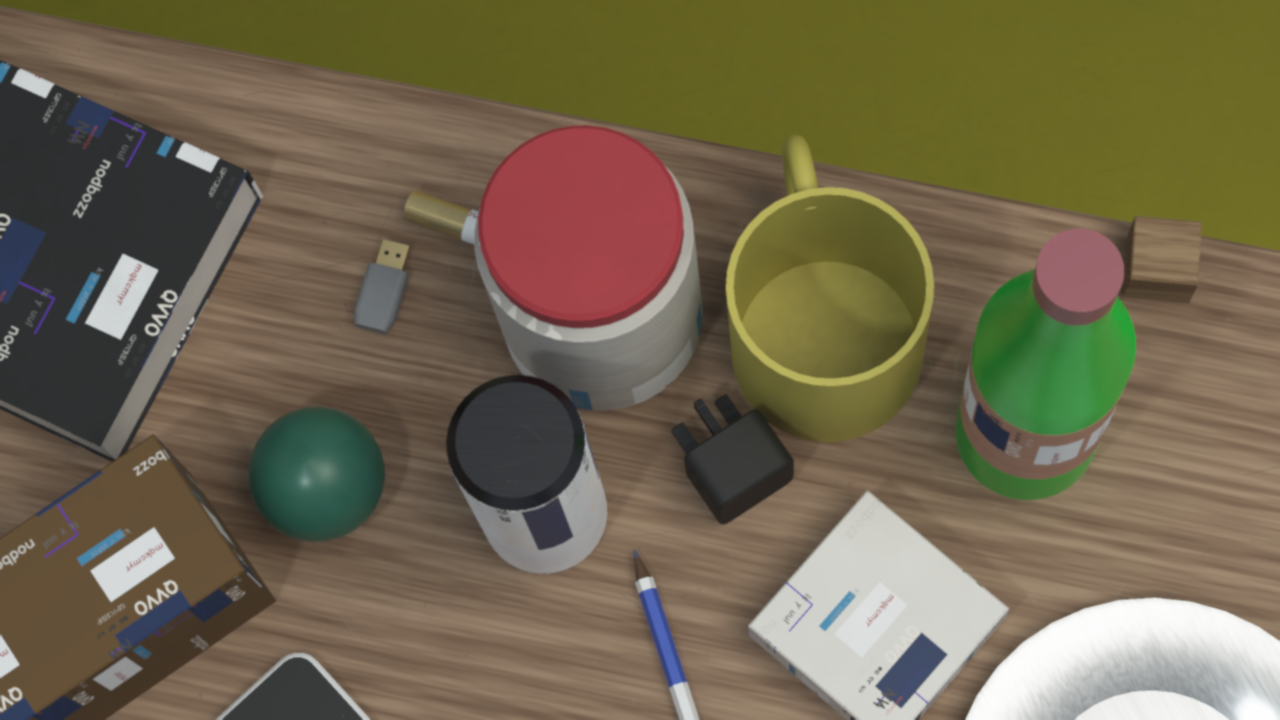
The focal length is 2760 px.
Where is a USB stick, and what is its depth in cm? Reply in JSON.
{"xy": [382, 289], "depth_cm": 119.3}
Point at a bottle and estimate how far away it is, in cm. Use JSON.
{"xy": [1047, 369], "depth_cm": 100.4}
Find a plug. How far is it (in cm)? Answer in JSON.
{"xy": [734, 460], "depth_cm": 113.3}
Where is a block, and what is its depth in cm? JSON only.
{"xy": [1162, 259], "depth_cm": 115.8}
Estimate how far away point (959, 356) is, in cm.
118.1
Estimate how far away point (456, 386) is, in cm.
118.9
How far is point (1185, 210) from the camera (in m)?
1.949
